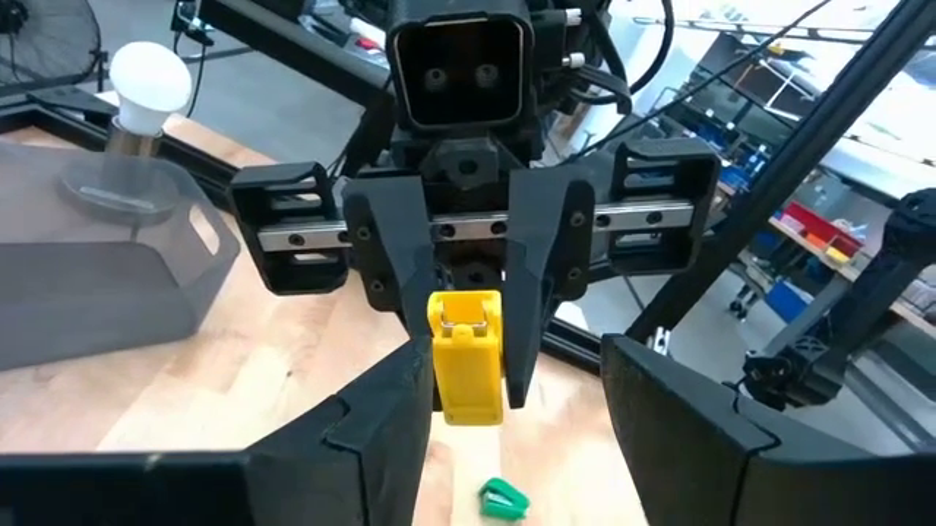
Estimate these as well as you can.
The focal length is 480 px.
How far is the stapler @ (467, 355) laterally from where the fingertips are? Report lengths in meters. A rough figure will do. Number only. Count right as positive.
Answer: -0.01
